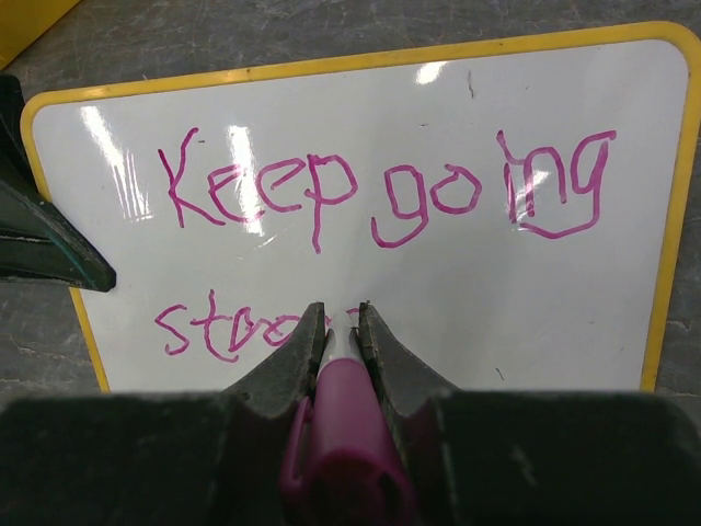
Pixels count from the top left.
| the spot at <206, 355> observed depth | 9.3 inches. |
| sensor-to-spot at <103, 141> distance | 8.2 inches. |
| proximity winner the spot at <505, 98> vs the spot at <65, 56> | The spot at <505, 98>. |
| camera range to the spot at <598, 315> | 7.4 inches. |
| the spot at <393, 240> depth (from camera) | 7.7 inches. |
